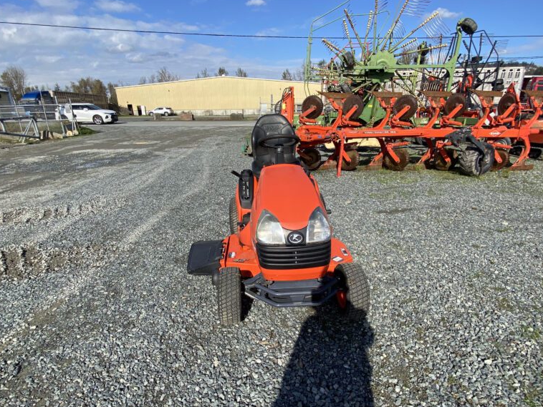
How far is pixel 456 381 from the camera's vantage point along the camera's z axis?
2.26 meters

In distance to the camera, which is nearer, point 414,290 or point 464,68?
point 414,290

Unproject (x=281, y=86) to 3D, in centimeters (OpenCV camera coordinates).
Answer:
(131, -1474, 4293)

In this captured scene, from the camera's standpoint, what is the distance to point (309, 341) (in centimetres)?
267

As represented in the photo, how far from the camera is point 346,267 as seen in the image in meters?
2.81

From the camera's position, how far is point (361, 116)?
1164 centimetres

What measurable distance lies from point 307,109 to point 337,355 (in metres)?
7.69

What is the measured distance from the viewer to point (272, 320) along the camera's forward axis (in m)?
2.95

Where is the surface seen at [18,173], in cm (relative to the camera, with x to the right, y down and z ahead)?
(-721, -85, 941)

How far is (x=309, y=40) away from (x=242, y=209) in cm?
940

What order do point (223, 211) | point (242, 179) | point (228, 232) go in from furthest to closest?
1. point (223, 211)
2. point (228, 232)
3. point (242, 179)

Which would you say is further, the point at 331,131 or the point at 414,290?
the point at 331,131

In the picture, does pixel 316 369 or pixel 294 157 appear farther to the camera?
pixel 294 157

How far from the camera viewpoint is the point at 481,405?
208 cm

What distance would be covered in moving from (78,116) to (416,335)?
31.7 metres

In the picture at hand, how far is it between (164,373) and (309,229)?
1.51 m

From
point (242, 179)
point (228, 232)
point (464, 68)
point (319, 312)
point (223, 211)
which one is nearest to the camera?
point (319, 312)

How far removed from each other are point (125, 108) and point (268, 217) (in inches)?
2057

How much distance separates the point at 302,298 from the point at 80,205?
5.39 metres

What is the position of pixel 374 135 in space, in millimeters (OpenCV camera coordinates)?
(2471, -1625, 8121)

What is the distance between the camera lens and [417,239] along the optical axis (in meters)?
4.60

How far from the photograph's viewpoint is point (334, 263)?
2872mm

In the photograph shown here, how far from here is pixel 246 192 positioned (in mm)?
3548
